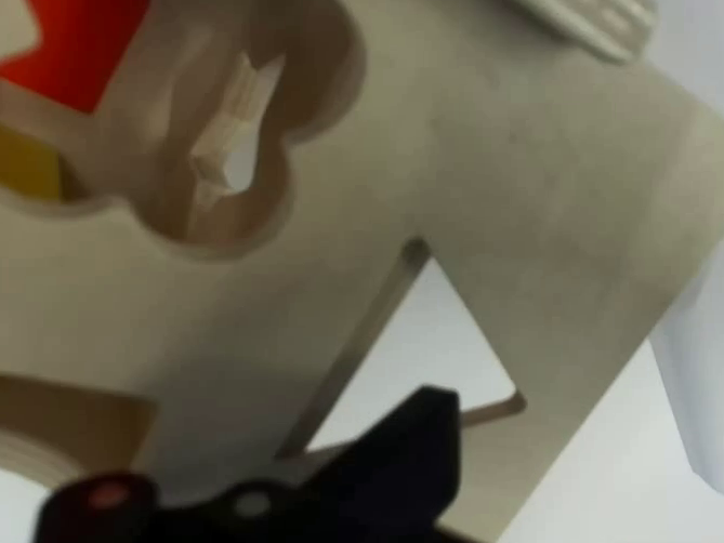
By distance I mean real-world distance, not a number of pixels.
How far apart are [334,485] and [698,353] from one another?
0.112 meters

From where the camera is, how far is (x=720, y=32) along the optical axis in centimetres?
13.9

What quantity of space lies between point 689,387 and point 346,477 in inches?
4.48

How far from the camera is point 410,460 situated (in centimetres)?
12.0

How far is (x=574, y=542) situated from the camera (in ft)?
1.307

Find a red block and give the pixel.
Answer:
(69,20)

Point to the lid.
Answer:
(520, 176)

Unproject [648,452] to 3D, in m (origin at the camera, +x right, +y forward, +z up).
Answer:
(0.142, 0.378, -0.091)

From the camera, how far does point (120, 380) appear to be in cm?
12.8

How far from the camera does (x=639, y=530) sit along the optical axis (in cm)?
41.3

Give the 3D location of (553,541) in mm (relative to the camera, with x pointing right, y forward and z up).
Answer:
(97, 392, -138)

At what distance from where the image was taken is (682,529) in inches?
16.89

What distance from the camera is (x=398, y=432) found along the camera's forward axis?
124 mm

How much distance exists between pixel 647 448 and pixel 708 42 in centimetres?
28.2

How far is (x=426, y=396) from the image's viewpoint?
135mm
